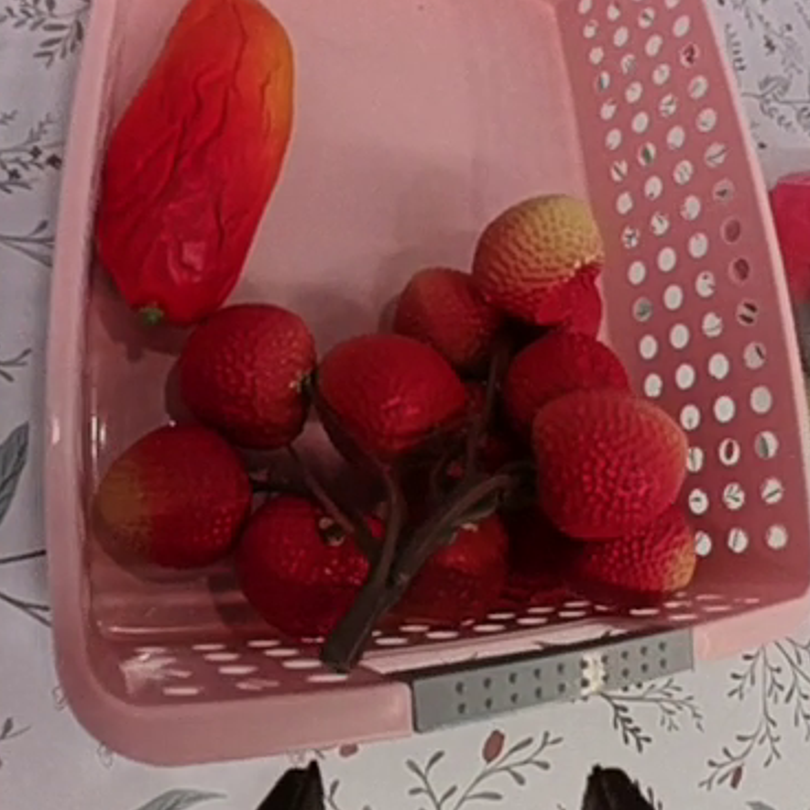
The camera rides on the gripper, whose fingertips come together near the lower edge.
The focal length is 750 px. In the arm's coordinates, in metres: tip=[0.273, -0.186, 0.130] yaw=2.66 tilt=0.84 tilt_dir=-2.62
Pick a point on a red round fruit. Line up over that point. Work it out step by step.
Red round fruit: pixel (247, 364)
Going straight down, the gripper lands at: (341, 747)
Gap right in the picture ~ -0.010 m
Gap up in the picture ~ 0.084 m
Picture right, in the arm's axes = (cos(yaw), sin(yaw)) = (cos(2.66), sin(2.66)) = (-0.886, 0.463)
Picture up, in the arm's axes = (-sin(yaw), cos(yaw)) = (-0.463, -0.886)
Move = gap right * picture right + gap up * picture up = -0.010 * (-0.886, 0.463) + 0.084 * (-0.463, -0.886) = (-0.030, -0.079) m
New position = tip + move = (0.273, -0.186) + (-0.030, -0.079) = (0.243, -0.265) m
Length of the move = sqrt((-0.030)**2 + (-0.079)**2) = 0.085 m
Lined up before the move (within 0.02 m)? 0.085 >= 0.02, so no
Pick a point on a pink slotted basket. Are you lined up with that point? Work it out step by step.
Pink slotted basket: pixel (496, 56)
Going straight down, the gripper lands at: (341, 747)
Gap right in the picture ~ 0.089 m
Gap up in the picture ~ 0.246 m
Picture right, in the arm's axes = (cos(yaw), sin(yaw)) = (cos(2.66), sin(2.66)) = (-0.886, 0.463)
Picture up, in the arm's axes = (-sin(yaw), cos(yaw)) = (-0.463, -0.886)
Move = gap right * picture right + gap up * picture up = 0.089 * (-0.886, 0.463) + 0.246 * (-0.463, -0.886) = (-0.193, -0.177) m
New position = tip + move = (0.273, -0.186) + (-0.193, -0.177) = (0.080, -0.363) m
Length of the move = sqrt((-0.193)**2 + (-0.177)**2) = 0.262 m
Lined up (within 0.02 m)? 0.262 >= 0.02, so no
